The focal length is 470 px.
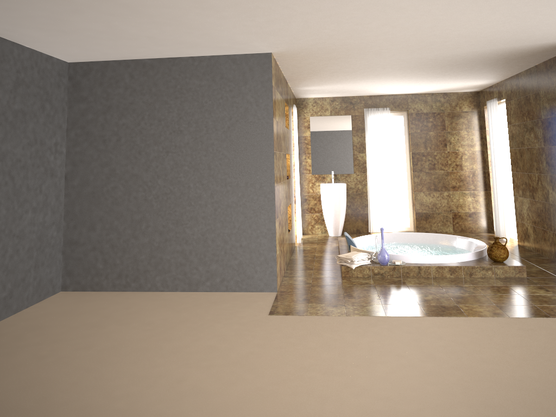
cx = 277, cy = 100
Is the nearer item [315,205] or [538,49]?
[538,49]

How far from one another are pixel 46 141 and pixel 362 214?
5.58 metres

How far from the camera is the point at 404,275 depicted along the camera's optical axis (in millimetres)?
5256

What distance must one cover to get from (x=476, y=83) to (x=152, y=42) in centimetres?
545

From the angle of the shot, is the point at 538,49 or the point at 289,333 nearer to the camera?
the point at 289,333

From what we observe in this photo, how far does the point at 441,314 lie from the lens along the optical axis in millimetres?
3978

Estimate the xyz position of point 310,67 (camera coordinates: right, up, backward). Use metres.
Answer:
(0.42, 0.42, -5.95)

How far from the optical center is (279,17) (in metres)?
3.88

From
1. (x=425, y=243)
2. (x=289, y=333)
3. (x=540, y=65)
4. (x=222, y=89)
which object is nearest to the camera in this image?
(x=289, y=333)

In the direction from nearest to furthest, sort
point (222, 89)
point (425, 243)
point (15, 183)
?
point (15, 183), point (222, 89), point (425, 243)

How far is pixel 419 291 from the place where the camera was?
15.3ft

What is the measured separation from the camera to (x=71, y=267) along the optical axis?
5044 mm

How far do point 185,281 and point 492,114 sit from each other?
221 inches

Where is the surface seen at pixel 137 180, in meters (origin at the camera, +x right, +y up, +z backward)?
(-1.52, -0.87, -5.09)

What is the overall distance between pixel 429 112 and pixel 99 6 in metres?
6.59

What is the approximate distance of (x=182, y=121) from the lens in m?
5.11

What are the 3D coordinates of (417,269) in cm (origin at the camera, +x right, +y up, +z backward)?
(156, -188, -525)

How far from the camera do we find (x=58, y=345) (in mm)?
3518

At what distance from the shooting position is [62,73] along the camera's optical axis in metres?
5.21

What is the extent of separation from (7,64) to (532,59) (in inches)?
231

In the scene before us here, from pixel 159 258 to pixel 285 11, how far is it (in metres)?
2.98

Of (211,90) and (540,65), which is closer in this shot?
(211,90)

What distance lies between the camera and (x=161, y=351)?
11.0ft
